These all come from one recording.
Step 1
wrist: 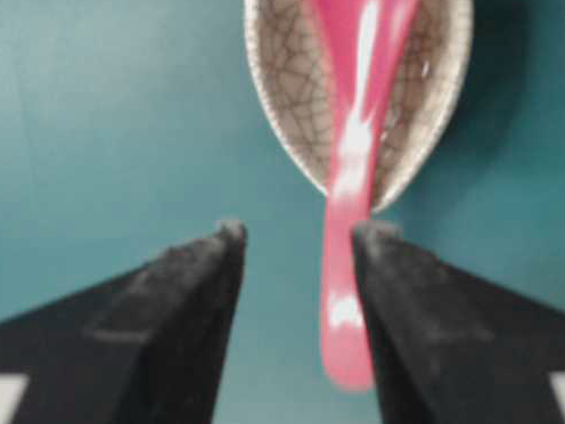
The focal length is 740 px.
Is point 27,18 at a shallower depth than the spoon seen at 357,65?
no
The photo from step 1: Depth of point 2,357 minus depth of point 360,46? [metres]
Around -0.13 m, I think.
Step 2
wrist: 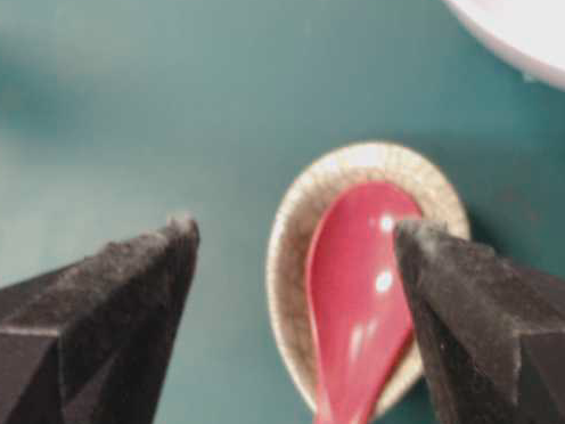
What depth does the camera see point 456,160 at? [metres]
Depth: 0.27 m.
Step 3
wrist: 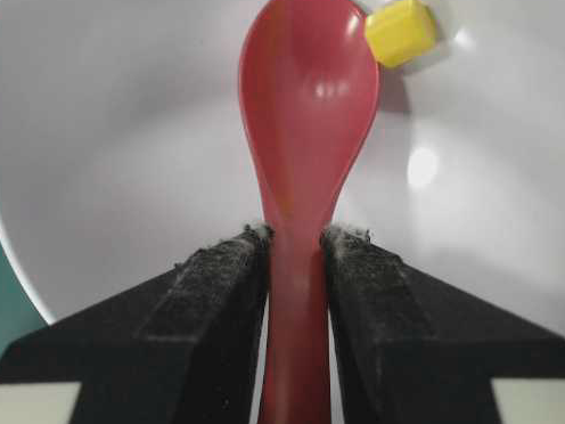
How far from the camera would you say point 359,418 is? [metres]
About 0.11 m from the camera.
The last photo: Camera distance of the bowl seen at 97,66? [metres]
Around 0.19 m.
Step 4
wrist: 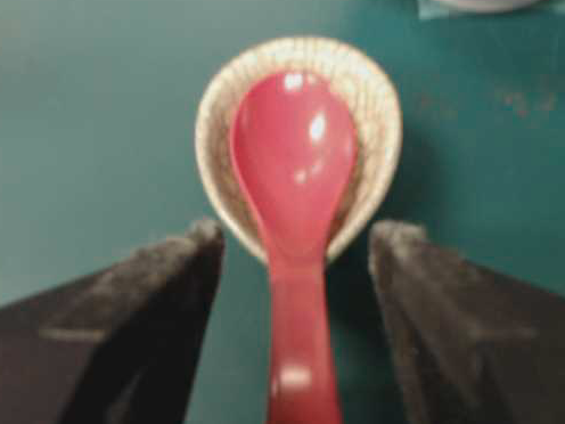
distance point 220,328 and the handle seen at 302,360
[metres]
approx 0.05 m
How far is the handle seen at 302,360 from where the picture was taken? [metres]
I'd say 0.17 m.
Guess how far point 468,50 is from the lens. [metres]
Estimated at 0.28 m.
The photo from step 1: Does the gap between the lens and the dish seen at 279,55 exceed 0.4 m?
no
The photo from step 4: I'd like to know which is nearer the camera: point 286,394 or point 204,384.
It's point 286,394.
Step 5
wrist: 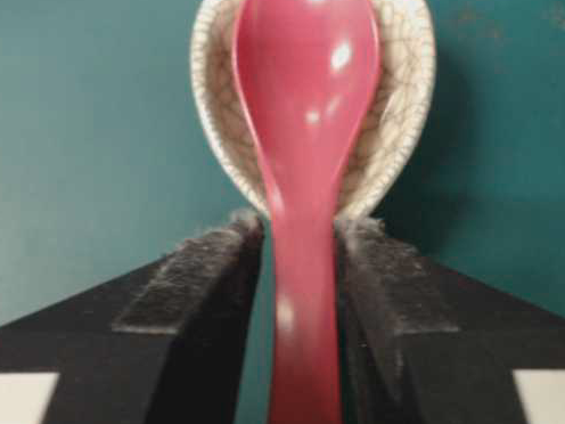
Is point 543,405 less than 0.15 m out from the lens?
yes
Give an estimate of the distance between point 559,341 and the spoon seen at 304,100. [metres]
I'd say 0.11 m.
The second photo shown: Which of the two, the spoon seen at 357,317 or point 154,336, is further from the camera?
That's the spoon seen at 357,317.
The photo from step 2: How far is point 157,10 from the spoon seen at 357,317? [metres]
About 0.16 m apart.
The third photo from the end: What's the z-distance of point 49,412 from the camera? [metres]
About 0.07 m.
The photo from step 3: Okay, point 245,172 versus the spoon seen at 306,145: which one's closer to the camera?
The spoon seen at 306,145 is the nearer one.
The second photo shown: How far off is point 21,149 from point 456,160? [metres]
Roughly 0.18 m in a straight line.
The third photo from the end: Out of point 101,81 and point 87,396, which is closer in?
Point 87,396 is closer.
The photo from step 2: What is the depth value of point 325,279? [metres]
Its depth is about 0.24 m.
